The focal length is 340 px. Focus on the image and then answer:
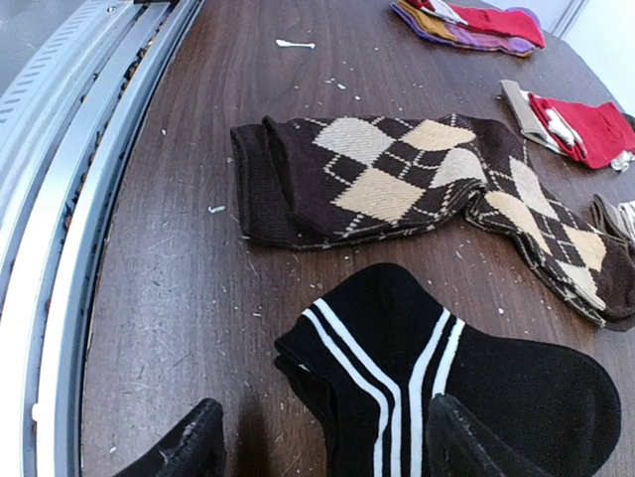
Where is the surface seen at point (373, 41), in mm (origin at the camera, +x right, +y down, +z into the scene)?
(48, -181, 275)

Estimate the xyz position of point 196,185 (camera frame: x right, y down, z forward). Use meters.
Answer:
(-0.063, -0.026, 0.162)

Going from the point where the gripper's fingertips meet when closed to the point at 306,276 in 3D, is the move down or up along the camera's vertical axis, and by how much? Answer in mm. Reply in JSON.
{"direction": "up", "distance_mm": 37}

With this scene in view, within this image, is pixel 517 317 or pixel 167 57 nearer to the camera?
pixel 517 317

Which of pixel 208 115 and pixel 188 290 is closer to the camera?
pixel 188 290

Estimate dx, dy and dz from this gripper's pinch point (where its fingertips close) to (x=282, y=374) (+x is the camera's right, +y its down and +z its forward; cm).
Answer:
(-1.7, 0.0, 3.4)

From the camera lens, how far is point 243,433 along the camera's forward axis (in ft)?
0.365

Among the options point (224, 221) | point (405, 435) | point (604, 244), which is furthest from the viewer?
point (604, 244)

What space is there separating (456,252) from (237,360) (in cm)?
12.3

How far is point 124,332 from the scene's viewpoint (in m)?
0.120

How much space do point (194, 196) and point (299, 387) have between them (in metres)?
0.102

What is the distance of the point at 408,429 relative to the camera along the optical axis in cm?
11.7

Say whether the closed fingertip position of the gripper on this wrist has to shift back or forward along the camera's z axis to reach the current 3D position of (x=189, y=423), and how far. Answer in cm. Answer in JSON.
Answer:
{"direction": "back", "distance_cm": 1.8}

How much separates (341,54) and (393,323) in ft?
0.717

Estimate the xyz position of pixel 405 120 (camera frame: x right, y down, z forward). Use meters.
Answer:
(0.053, -0.074, 0.203)

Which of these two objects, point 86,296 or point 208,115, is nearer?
point 86,296

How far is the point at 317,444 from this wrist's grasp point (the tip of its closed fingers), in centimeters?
3.5

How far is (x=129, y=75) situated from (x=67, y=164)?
88 millimetres

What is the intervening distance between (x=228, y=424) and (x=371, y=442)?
5.5cm

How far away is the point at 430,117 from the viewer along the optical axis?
0.229m

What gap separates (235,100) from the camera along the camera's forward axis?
0.198 meters

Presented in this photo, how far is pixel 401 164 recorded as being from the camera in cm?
18.4

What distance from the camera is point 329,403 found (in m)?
0.120

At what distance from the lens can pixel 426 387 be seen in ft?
0.420

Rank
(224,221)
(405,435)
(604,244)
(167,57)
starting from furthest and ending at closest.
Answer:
(167,57) > (604,244) > (224,221) > (405,435)

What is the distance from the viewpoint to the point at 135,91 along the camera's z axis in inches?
7.38

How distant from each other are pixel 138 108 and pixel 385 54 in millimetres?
208
